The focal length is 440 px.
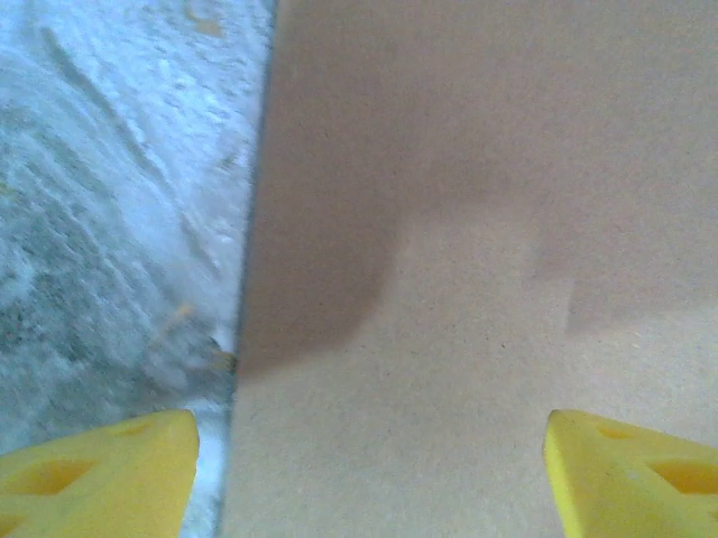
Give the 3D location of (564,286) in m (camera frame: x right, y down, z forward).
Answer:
(0.060, 0.005, 0.130)

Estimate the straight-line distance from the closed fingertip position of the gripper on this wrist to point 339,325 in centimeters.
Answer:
2.6

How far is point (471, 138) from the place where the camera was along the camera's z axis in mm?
117

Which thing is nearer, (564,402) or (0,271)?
(0,271)

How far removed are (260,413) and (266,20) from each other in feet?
0.312

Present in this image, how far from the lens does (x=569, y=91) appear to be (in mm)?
129

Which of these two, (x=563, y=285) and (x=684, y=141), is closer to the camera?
(x=563, y=285)

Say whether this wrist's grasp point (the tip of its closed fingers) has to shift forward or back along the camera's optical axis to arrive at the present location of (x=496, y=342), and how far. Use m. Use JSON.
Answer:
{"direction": "forward", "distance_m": 0.029}

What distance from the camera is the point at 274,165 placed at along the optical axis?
0.100 m

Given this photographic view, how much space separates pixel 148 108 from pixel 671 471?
0.119m

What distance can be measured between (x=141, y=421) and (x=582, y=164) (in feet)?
0.438

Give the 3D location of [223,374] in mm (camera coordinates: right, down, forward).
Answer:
(-34, 25, 106)

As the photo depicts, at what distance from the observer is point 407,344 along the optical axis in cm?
11.1

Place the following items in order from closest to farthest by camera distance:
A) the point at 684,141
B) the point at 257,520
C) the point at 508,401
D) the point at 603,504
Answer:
the point at 603,504 → the point at 257,520 → the point at 508,401 → the point at 684,141

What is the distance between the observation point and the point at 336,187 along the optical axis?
0.341 feet

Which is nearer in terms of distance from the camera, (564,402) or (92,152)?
(92,152)

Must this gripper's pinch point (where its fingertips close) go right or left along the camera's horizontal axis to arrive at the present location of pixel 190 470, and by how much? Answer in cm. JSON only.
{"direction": "left", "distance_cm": 3.7}

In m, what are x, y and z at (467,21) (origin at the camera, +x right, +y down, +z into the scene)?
(0.027, -0.066, 0.117)

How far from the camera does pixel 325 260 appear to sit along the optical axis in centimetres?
10.3

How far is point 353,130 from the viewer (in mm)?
105

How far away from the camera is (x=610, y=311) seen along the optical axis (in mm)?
139

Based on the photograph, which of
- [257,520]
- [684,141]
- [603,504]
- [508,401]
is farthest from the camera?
[684,141]

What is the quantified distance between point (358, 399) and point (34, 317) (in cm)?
7.0

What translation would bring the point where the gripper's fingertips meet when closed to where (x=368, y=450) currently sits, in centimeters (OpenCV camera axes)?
(0.0, 0.9, 1.5)

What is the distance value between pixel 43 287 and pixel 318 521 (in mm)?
79

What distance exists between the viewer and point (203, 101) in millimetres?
101
